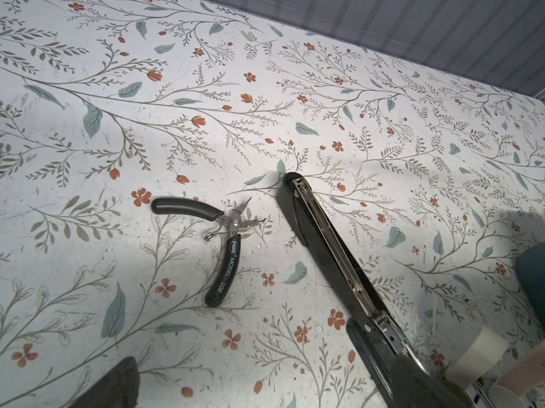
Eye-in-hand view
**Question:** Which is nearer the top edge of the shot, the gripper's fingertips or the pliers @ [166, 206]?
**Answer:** The pliers @ [166, 206] is nearer the top of the shot than the gripper's fingertips.

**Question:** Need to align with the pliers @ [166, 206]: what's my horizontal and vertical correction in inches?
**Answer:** Just 3.1in left and 0.2in up.

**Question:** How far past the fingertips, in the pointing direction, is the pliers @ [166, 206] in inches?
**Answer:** Looks like 5.4in.

